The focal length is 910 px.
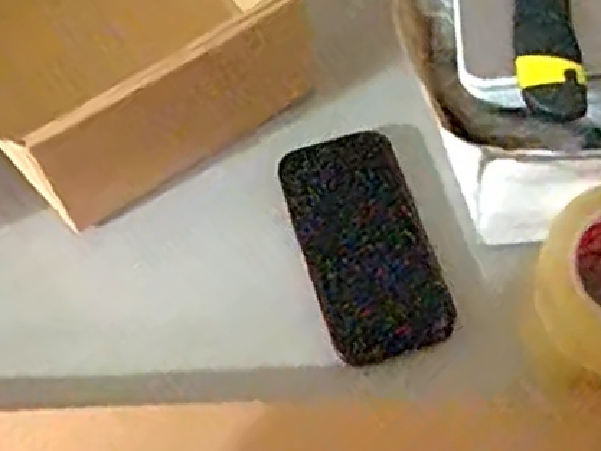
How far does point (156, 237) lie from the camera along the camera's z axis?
26.36 inches

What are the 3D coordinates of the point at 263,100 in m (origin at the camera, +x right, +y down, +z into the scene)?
(-0.027, -0.092, 0.670)

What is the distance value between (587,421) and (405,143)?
0.26 m

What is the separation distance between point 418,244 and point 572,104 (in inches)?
5.46

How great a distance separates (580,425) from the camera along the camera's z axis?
0.52 meters

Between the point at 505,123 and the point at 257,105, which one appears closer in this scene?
the point at 505,123

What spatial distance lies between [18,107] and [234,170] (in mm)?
174

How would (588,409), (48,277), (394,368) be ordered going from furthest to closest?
(48,277) > (394,368) > (588,409)

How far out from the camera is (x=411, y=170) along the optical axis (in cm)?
68.3

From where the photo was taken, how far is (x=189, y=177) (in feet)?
2.19

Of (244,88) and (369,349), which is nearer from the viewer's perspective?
(369,349)

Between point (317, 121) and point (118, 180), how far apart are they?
0.15m

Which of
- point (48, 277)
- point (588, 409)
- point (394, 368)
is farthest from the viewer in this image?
point (48, 277)

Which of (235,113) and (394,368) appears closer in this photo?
(394,368)

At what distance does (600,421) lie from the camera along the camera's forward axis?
0.52 metres

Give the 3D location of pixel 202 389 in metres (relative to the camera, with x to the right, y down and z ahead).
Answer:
(-0.061, 0.103, 0.584)

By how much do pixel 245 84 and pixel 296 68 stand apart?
39mm

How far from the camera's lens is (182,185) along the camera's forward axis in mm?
665

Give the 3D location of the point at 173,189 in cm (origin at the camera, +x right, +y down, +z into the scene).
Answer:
(-9.0, -2.6, 66.4)

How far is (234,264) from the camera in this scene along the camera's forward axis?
69.6 centimetres

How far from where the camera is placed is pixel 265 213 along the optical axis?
2.274ft

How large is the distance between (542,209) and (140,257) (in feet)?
0.95

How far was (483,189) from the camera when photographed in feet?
1.82
